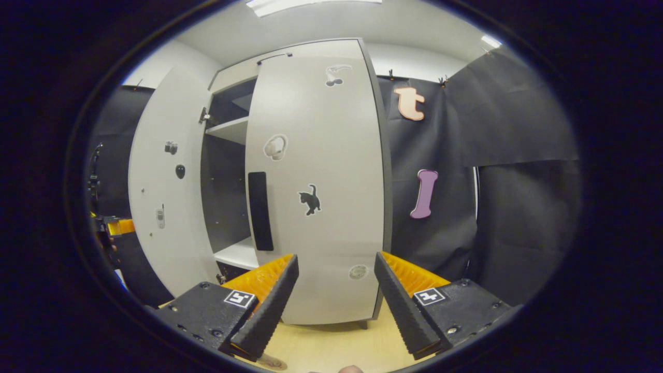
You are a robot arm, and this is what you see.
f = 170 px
the spot at pixel <344, 226> depth (from camera):
31 centimeters
the spot at pixel <443, 154> z distance from camera:
83 centimeters
depth to the spot at pixel <446, 225>:
82 centimeters
closest between the spot at pixel <233, 221> and the spot at pixel <291, 208>:
The spot at pixel <291, 208>
estimated depth of the spot at pixel <379, 301>:
32 centimeters
